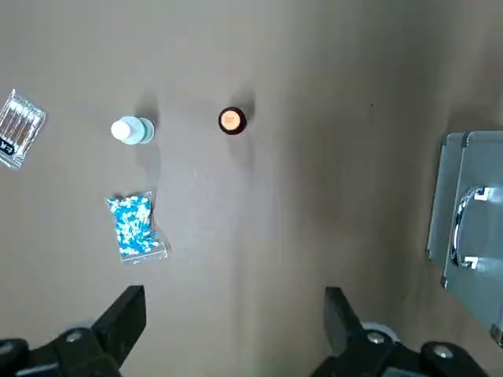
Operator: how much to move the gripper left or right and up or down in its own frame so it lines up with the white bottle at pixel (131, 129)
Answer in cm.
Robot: 19 left, then 11 up
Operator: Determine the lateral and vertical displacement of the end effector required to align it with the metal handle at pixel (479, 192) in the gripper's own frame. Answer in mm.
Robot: 291 right, then 22 up
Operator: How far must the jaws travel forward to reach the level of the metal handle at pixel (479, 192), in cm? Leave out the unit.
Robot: 24
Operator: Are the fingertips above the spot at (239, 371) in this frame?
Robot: yes
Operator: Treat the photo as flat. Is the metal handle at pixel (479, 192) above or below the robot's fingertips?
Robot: above
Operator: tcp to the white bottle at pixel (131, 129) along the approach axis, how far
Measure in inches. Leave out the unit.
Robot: 13
